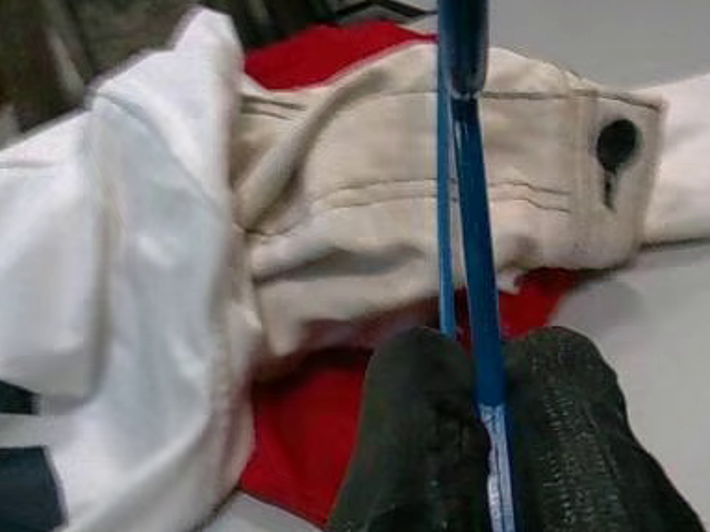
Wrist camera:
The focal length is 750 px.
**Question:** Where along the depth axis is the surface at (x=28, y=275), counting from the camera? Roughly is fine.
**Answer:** around 25 cm

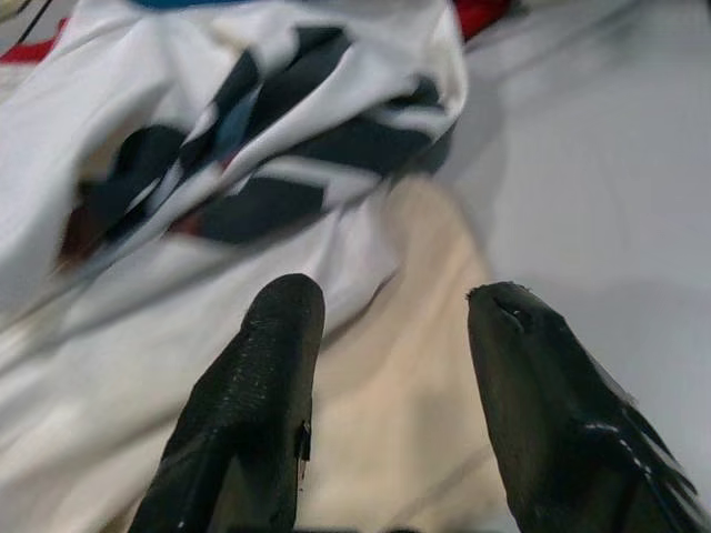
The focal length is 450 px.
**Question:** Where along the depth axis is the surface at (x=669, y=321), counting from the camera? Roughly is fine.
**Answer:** around 16 cm

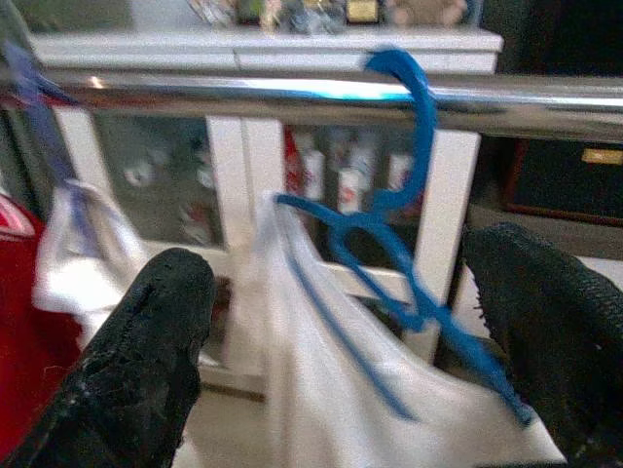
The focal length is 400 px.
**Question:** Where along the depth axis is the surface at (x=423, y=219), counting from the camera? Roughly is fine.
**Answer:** around 69 cm

